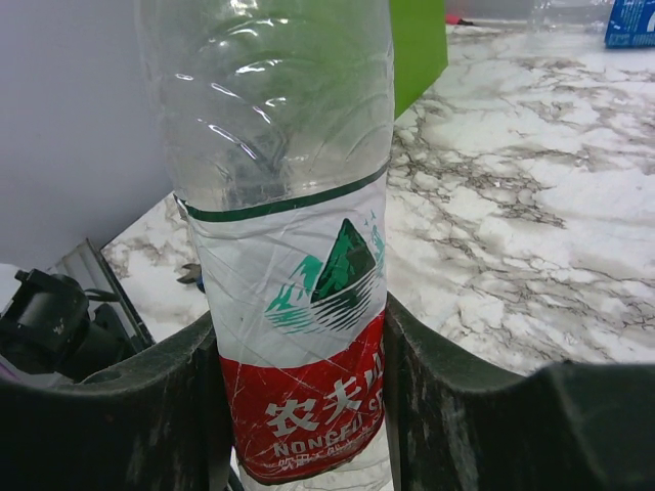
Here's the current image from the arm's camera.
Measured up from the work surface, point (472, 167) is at 0cm.
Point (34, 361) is 10cm above the work surface.
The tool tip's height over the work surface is 23cm.
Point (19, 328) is 13cm above the work surface.
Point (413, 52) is 7cm above the work surface.
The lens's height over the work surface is 35cm.
